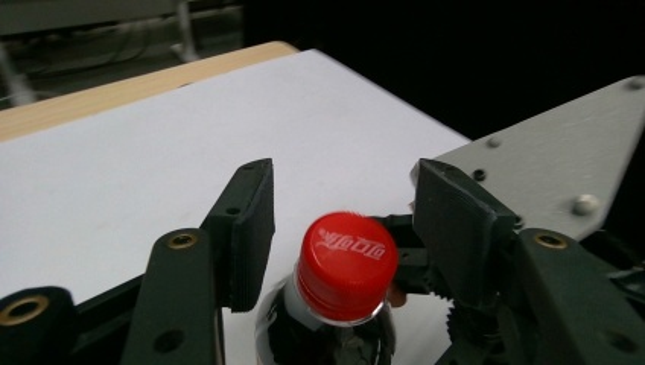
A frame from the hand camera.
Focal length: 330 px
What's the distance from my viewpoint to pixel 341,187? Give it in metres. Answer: 0.399 m
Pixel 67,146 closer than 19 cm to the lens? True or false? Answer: false
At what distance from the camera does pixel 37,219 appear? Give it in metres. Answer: 0.313 m
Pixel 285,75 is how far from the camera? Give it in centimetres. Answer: 56.2 cm
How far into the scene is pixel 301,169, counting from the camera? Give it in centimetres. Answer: 41.1 cm
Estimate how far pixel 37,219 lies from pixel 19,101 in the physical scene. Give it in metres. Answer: 1.475 m
